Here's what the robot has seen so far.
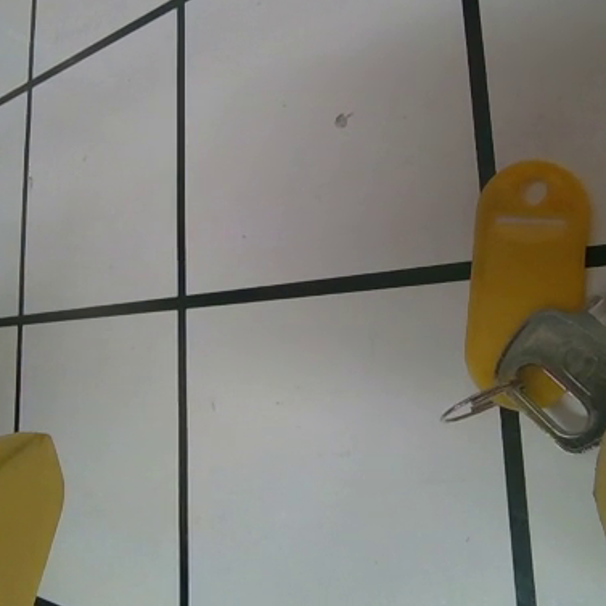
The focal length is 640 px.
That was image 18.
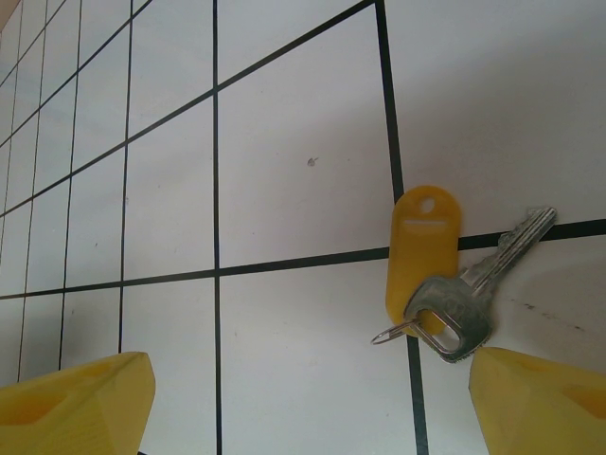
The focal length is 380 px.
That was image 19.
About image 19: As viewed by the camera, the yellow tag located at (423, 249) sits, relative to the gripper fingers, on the right.
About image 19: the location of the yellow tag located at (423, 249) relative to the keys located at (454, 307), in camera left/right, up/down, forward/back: 0.7 centimetres to the left, 1.7 centimetres up and 0.8 centimetres forward
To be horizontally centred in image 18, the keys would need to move left.
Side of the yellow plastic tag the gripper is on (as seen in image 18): left
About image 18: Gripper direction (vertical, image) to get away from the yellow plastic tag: down.
